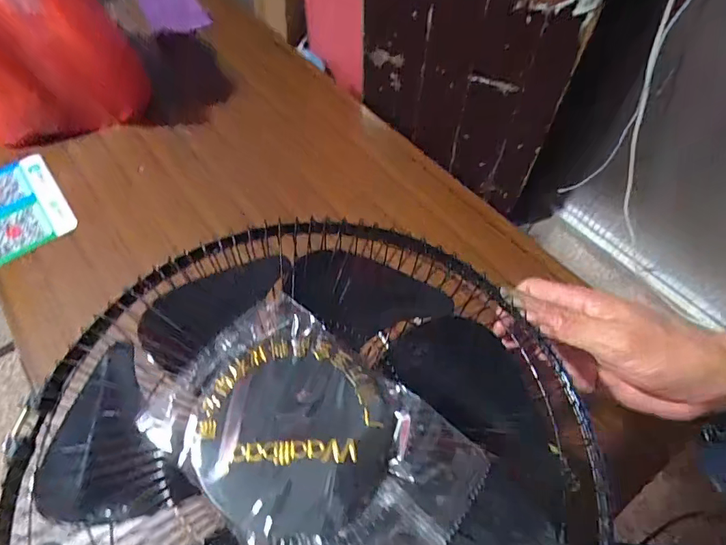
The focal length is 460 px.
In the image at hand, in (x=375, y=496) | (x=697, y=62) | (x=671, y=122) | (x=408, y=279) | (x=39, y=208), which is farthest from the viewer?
(x=671, y=122)

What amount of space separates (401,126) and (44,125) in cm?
75.2

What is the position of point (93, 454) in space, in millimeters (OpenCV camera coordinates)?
(-154, 104, 255)

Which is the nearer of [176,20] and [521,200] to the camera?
[176,20]

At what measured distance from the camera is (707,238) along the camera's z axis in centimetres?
135.7

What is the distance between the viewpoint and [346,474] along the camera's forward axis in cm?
20.6

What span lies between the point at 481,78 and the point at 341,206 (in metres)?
0.666

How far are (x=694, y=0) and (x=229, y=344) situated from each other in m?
1.158

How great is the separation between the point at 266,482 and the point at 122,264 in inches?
18.39

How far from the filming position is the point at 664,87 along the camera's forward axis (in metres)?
1.117

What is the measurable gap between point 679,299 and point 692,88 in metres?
0.556

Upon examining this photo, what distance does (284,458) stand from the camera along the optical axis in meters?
0.206

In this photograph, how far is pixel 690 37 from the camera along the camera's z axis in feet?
3.352

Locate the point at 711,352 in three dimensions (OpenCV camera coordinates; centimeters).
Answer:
(20.5, 4.7, 28.1)

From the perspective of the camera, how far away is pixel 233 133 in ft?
2.289

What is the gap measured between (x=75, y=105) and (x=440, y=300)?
2.131 feet

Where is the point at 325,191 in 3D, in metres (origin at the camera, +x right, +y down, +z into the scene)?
(-0.053, -0.112, 0.650)

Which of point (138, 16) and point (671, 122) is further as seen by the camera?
point (671, 122)

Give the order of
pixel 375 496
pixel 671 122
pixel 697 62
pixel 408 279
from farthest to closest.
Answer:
pixel 671 122 → pixel 697 62 → pixel 408 279 → pixel 375 496

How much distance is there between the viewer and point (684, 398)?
0.948ft

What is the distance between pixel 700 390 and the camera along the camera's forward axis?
11.08 inches

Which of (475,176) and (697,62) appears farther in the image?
(475,176)

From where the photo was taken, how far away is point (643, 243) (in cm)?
139.5
